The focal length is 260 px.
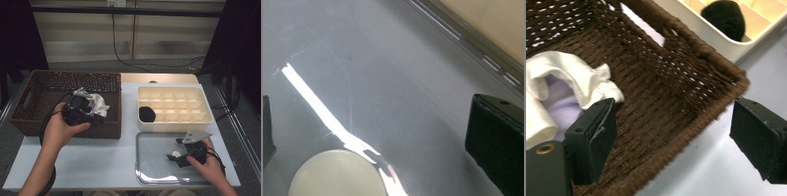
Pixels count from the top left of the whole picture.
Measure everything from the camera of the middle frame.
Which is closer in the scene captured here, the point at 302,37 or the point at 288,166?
the point at 288,166

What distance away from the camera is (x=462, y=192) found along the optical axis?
105 mm

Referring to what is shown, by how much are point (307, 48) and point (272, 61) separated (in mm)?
19

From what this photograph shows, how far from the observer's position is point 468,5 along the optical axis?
5.54 inches

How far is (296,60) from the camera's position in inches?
4.82

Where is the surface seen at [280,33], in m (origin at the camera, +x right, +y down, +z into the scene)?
(-0.059, -0.034, 0.129)

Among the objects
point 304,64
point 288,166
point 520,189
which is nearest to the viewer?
point 520,189

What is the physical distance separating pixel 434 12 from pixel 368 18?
1.44 inches

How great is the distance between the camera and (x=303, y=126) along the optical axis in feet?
0.351

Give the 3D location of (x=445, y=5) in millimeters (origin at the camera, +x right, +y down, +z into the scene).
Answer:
(28, -51, 150)

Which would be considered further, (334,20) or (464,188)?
(334,20)

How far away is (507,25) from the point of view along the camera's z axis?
132 mm

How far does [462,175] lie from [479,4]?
0.270 feet

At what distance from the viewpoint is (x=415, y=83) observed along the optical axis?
12.6cm

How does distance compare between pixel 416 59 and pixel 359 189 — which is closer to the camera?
pixel 359 189

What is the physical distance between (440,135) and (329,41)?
0.070m

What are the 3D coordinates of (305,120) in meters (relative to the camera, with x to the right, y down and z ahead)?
(-0.038, 0.010, 0.109)

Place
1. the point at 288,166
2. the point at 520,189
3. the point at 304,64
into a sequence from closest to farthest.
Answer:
the point at 520,189, the point at 288,166, the point at 304,64

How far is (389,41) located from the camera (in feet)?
0.447

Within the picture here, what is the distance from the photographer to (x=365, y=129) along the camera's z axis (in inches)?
4.38

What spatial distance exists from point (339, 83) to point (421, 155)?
4.8cm

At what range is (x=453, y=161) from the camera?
0.363ft
